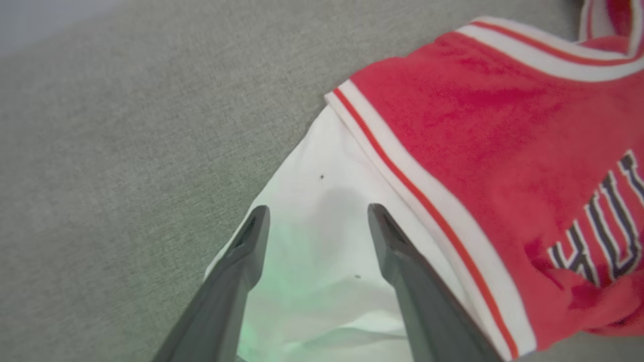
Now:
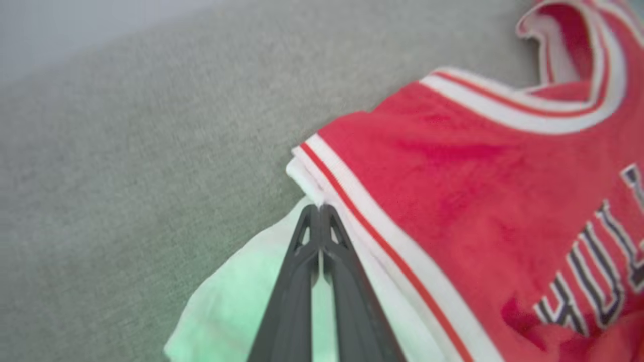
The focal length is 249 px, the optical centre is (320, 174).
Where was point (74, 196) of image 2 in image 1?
[122, 127]
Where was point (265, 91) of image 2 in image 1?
[295, 36]
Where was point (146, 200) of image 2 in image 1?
[186, 132]
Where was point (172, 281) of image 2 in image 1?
[210, 204]
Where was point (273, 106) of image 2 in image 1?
[303, 50]
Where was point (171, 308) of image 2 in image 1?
[209, 227]
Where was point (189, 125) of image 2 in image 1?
[224, 67]
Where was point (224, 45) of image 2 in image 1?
out of view
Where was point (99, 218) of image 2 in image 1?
[145, 147]
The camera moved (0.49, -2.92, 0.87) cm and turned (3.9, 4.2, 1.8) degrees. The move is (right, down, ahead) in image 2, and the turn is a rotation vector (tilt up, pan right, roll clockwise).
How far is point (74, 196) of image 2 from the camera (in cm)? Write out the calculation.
Match in image 1: (122, 127)
Lens distortion: too large to triangulate
Estimated depth ≈ 14.3 cm
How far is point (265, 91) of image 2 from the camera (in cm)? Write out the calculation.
Match in image 1: (295, 36)
Lens distortion: small
Without the rotation = (295, 36) rotated by (-3.9, -4.2, -1.8) degrees = (274, 57)
Shift in y = 57 − 91 = -34 px
Pixels from centre = 57 − 174 = -117 px
Depth = (focal length × move down − pixels from centre × move ahead) ÷ shift = (249 × (-2.92) − (-117) × 0.87) ÷ (-34) = (-727.08 − (-101.79)) ÷ (-34) = -625.29 ÷ (-34) = 18.4 cm
